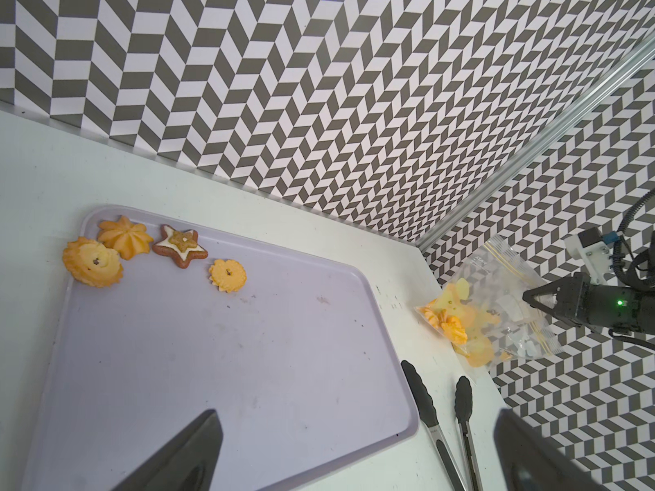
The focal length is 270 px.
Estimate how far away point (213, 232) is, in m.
0.36
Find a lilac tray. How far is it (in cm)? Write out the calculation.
Position in the image: (278, 353)
Endpoints: (55, 344), (417, 426)
Apparent size = √((417 − 55)² + (426 − 344)²) = 371 px
True size ≈ 41.9 cm
Distance from the camera = focal length × true size / apparent size = 270 × 41.9 / 371 = 30.5 cm
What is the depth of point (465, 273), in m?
0.56
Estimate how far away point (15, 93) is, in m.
0.29
